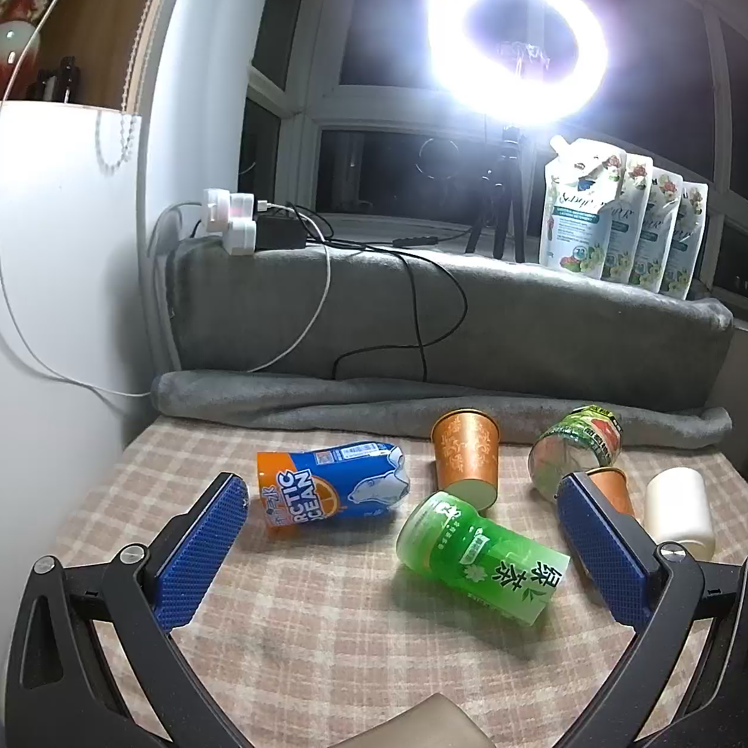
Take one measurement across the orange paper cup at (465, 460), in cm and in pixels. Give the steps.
Real span ≈ 5.8 cm
Edges: (435, 460), (497, 460)
Span in the image = 497 − 435 = 62 px
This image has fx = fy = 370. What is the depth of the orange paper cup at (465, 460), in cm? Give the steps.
Distance from the camera = focal length × real span / span in the image = 370 × 5.8 / 62 = 34.6 cm
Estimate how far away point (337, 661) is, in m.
0.184
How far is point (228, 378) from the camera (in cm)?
41.6
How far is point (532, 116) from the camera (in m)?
0.406
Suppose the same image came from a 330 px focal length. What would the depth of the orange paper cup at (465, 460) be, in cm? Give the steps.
Distance from the camera = focal length × real span / span in the image = 330 × 5.8 / 62 = 30.9 cm
